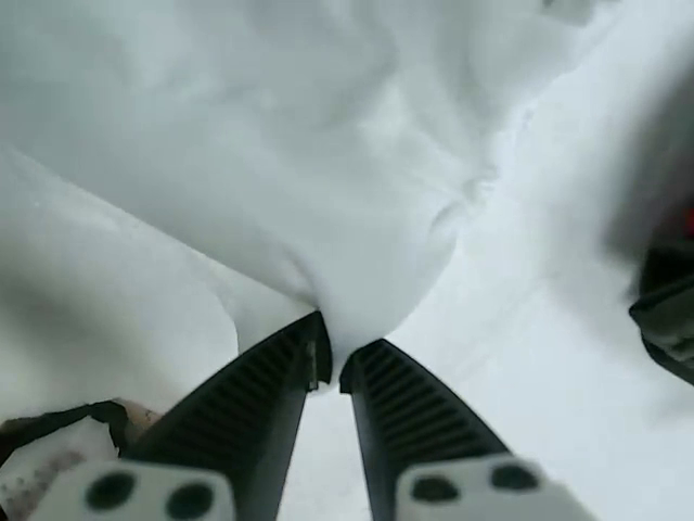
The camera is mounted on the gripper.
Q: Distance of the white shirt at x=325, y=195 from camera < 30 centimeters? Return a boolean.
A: true
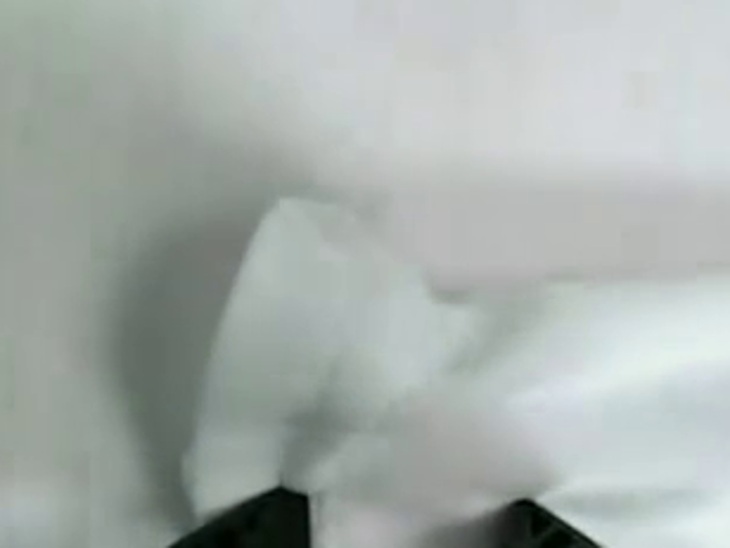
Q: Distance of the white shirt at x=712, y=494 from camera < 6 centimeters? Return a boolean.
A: false
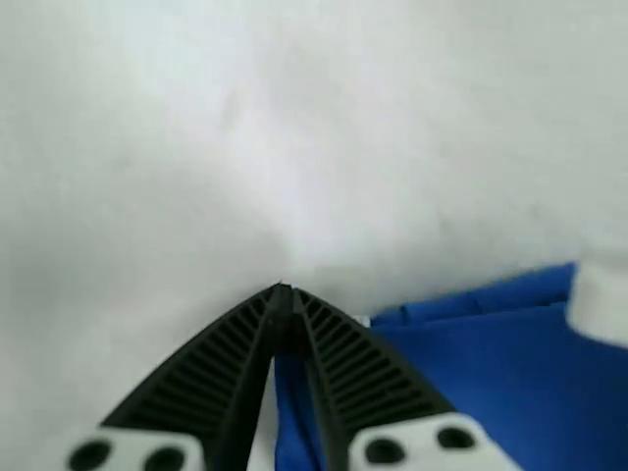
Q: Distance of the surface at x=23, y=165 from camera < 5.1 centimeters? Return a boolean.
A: false
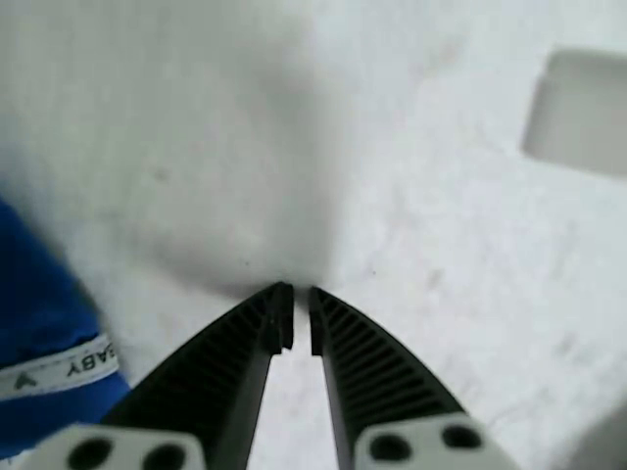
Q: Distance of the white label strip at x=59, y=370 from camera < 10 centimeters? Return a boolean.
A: false
